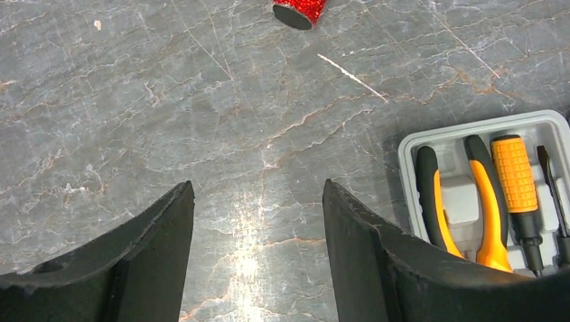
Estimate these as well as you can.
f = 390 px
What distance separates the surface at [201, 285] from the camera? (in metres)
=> 0.318 m from the camera.
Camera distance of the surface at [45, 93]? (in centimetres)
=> I'd say 33.7 cm.
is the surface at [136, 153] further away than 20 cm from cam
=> yes
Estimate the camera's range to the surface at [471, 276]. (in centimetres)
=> About 6.7 cm.
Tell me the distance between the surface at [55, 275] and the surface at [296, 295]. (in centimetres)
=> Close to 26.7 cm.
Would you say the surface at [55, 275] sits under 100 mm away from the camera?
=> yes
